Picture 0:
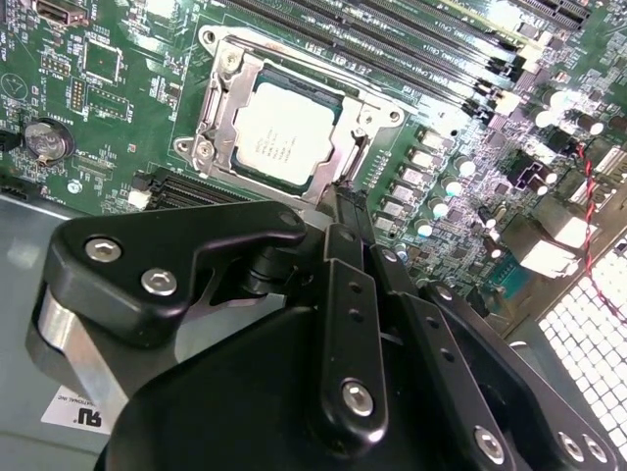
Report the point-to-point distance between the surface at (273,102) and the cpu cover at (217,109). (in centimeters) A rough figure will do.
That's roughly 3 centimetres.
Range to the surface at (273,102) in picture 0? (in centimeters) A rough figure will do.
Roughly 18 centimetres from the viewpoint.
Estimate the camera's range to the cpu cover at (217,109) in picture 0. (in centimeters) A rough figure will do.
19 centimetres or so.
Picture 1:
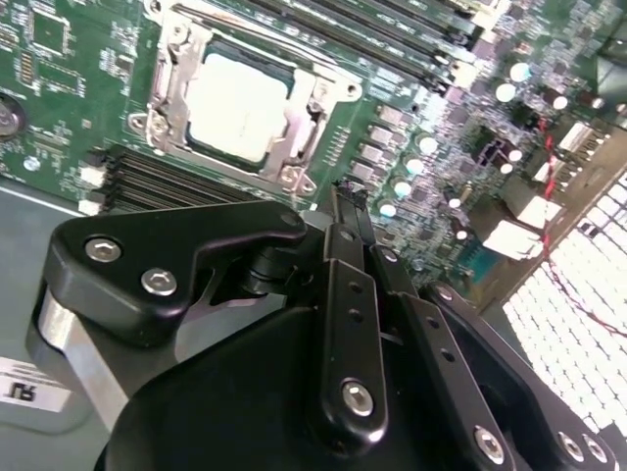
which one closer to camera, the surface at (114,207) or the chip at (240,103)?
The chip at (240,103) is closer.
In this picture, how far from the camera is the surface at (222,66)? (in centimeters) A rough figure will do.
17 centimetres from the camera.
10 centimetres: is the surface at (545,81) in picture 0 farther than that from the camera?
yes
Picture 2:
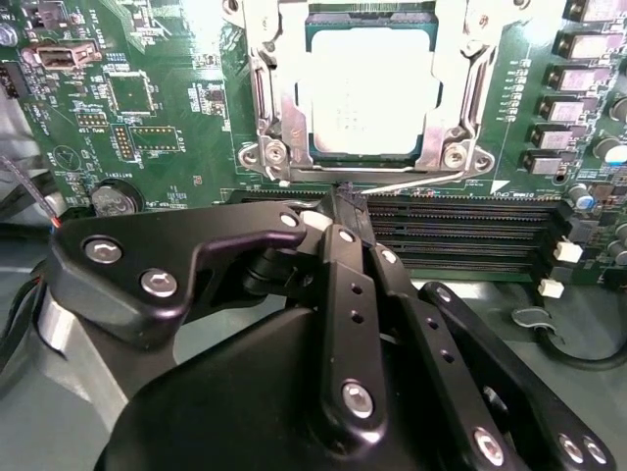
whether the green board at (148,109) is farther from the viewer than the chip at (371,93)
yes
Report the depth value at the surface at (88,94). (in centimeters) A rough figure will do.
Close to 15 centimetres.
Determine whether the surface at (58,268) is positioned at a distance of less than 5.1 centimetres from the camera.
no
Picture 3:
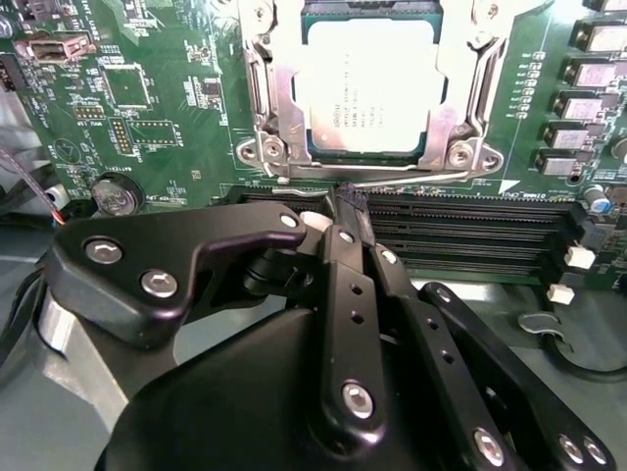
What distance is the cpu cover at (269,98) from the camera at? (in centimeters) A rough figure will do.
The depth is 14 centimetres.
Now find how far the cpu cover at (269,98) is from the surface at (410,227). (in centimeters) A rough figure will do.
~8 centimetres
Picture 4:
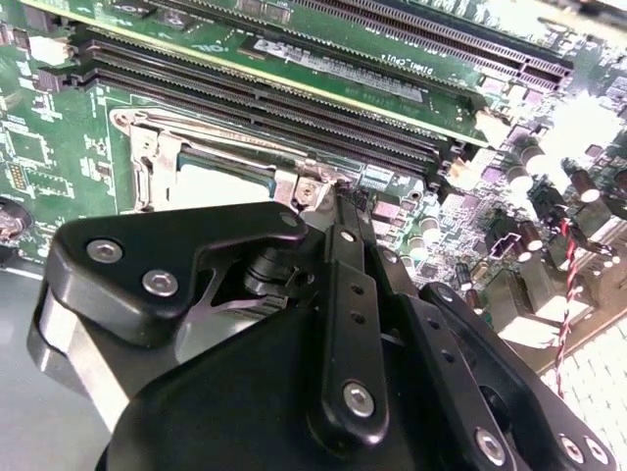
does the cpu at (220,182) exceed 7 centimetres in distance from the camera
yes
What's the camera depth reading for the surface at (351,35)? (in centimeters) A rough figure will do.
Looks like 13 centimetres.
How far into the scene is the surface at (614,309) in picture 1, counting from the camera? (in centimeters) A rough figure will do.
Looks like 15 centimetres.
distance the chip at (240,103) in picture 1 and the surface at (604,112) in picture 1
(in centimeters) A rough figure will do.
Straight line: 17 centimetres.
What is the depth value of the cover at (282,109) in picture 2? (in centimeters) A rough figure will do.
14 centimetres from the camera.
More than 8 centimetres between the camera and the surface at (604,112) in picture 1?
yes
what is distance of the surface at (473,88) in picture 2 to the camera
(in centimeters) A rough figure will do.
The surface at (473,88) in picture 2 sits about 13 centimetres away.
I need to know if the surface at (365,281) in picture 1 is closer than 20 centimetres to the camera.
yes
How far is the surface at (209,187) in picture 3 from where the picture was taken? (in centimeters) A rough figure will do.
It's about 17 centimetres away.
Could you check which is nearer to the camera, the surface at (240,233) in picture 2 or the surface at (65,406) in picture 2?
That would be the surface at (240,233) in picture 2.
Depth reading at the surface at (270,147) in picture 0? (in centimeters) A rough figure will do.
19 centimetres or so.
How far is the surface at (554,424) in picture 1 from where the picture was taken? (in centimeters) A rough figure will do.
The surface at (554,424) in picture 1 sits about 8 centimetres away.
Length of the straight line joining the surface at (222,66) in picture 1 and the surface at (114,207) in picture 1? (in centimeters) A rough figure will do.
Estimated: 11 centimetres.
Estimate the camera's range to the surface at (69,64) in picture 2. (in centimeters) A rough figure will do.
Close to 14 centimetres.
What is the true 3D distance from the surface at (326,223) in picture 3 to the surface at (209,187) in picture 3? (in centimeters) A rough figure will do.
The distance is about 7 centimetres.
